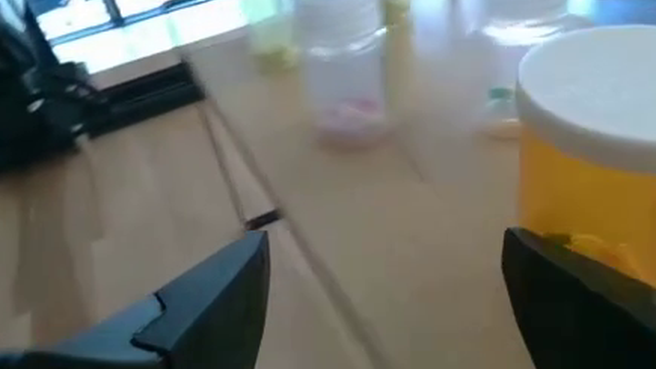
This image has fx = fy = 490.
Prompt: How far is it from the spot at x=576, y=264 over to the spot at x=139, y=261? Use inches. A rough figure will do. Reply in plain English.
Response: The straight-line distance between the spot at x=576, y=264 and the spot at x=139, y=261 is 14 in.

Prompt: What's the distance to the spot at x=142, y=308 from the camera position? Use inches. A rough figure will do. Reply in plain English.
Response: From the viewpoint of this photo, the spot at x=142, y=308 is 3 in away.

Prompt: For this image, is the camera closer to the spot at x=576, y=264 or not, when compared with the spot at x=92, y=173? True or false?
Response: True

